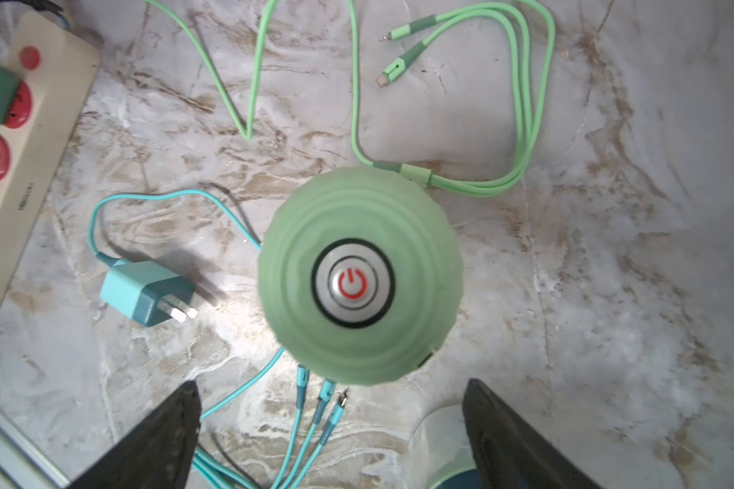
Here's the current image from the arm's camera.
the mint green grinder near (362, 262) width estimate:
2.8 in
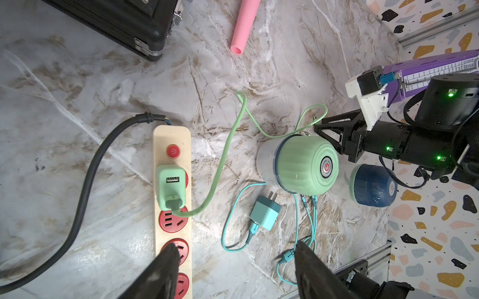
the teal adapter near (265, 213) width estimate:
1.7 in
